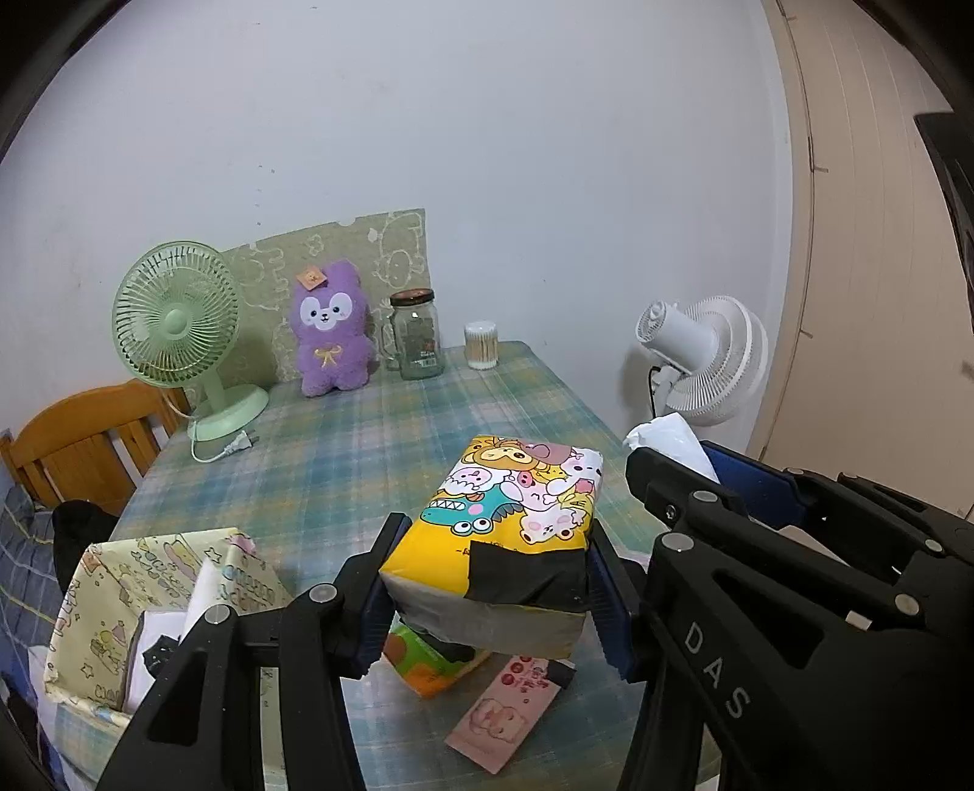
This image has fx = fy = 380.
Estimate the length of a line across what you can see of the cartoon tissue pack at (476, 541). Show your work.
Real span ≈ 4.7 cm
Edges: (405, 533), (585, 555)
Span in the image = √((585 − 405)² + (555 − 533)²) = 181 px
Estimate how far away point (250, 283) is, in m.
0.55
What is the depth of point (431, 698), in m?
0.20
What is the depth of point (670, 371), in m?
0.70
